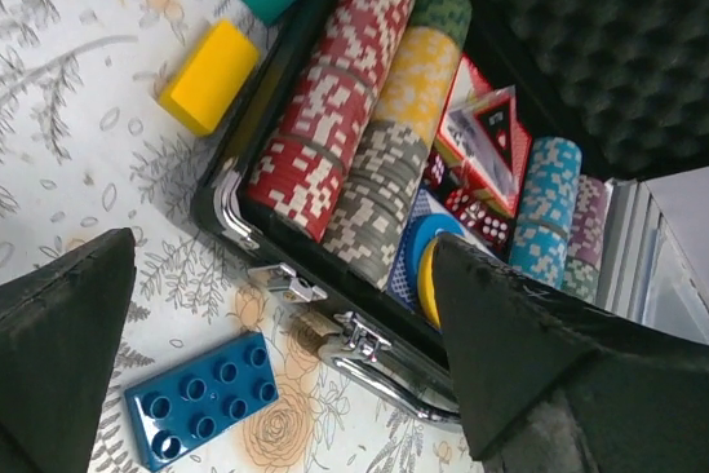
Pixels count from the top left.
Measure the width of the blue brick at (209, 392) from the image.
approximately 1.3 inches
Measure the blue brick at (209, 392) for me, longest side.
approximately 2.5 inches
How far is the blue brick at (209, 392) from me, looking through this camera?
approximately 9.0 inches
